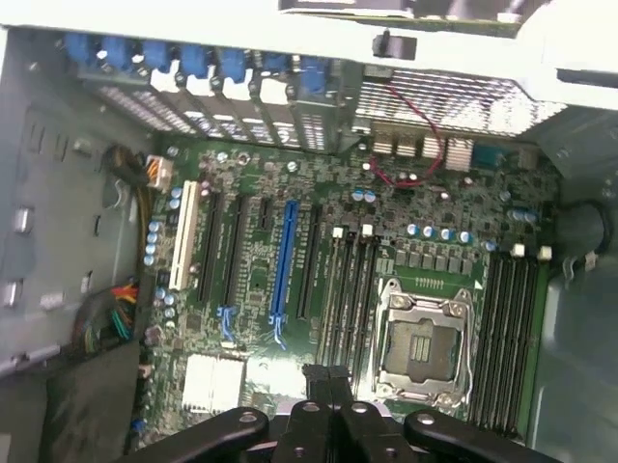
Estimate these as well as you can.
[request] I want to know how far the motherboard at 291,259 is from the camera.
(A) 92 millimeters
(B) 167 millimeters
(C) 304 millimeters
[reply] C
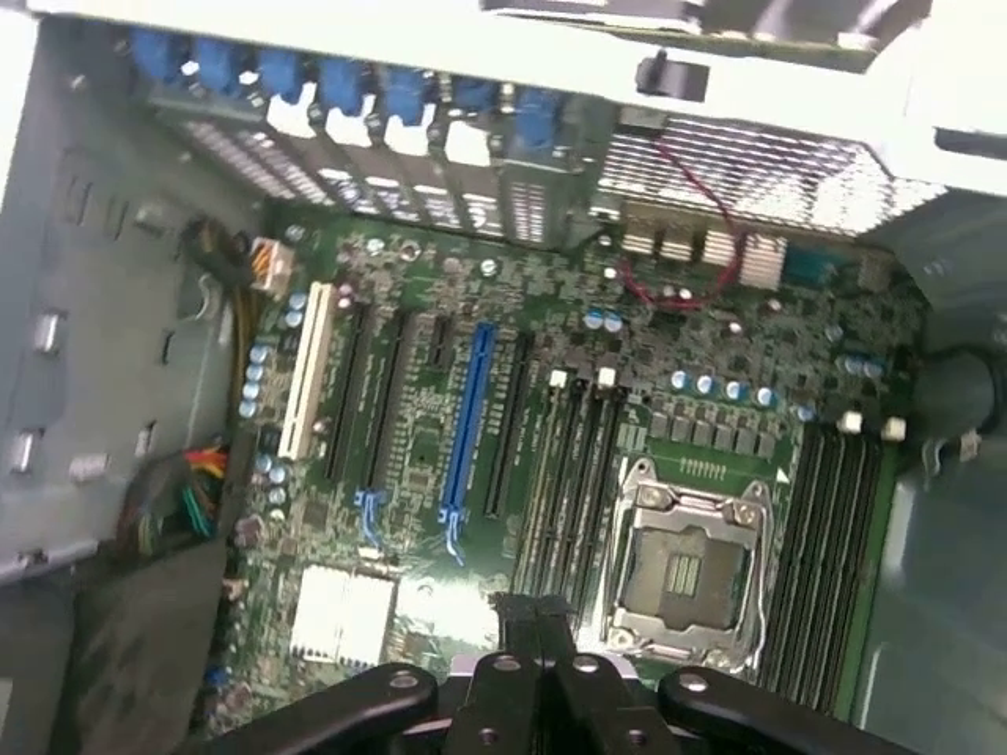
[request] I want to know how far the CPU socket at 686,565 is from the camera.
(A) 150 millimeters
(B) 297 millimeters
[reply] B
